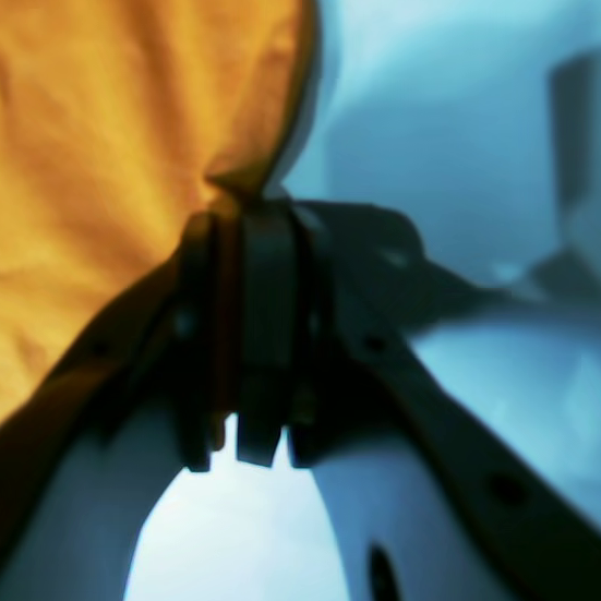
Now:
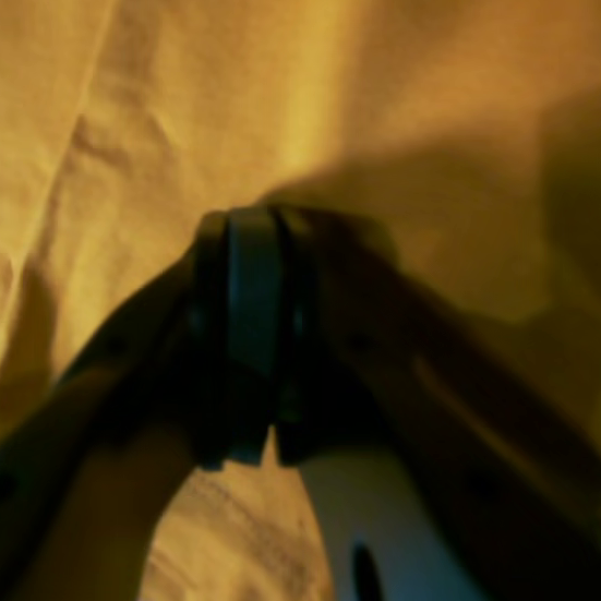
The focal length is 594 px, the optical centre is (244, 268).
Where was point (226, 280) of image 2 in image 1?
on the gripper
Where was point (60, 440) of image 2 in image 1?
on the gripper
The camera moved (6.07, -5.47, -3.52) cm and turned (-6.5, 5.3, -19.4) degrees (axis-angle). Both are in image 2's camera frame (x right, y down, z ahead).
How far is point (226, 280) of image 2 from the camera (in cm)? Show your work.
In image 1: it moves with the camera, so can't triangulate
Depth by eye ~ 9.3 cm
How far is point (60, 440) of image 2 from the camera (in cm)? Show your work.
In image 1: it moves with the camera, so can't triangulate
Depth by eye ~ 6.8 cm
